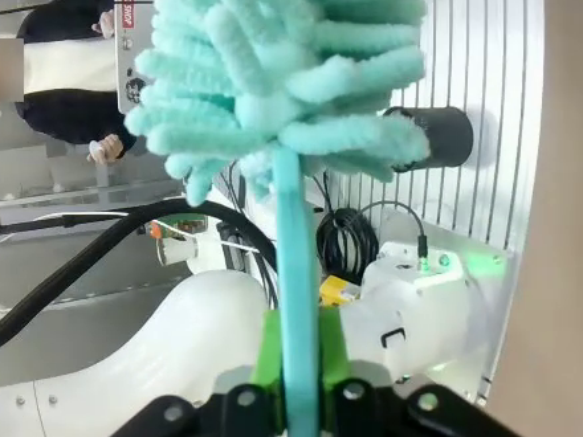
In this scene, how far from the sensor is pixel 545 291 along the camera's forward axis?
0.35 meters

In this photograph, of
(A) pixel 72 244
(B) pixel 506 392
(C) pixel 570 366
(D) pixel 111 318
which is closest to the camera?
(C) pixel 570 366

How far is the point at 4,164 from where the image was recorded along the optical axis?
7.002ft

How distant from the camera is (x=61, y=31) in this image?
4.110 feet

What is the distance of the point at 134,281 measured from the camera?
2.86 m

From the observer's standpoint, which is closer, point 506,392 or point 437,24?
point 506,392

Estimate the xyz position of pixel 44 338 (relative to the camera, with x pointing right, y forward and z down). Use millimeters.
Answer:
(-1546, 2654, 760)

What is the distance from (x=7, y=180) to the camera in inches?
85.14

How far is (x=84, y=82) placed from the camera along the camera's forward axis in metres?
1.33

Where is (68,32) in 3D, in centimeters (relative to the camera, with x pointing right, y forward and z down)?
(-67.4, 125.9, -56.4)

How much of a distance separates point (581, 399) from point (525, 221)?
0.805ft

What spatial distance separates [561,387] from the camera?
0.33 metres

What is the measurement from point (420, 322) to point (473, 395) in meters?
0.17

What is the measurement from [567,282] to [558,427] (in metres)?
0.13

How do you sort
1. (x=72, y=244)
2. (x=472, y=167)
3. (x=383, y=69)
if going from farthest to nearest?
(x=72, y=244), (x=472, y=167), (x=383, y=69)

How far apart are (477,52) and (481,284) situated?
0.950 feet

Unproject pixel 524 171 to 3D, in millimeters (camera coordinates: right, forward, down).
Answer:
(268, 504, -53)

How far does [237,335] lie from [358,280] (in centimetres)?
37.3

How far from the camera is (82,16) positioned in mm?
1255

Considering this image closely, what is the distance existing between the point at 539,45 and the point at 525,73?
0.123 ft

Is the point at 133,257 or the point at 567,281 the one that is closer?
the point at 567,281

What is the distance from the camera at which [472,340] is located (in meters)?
0.57
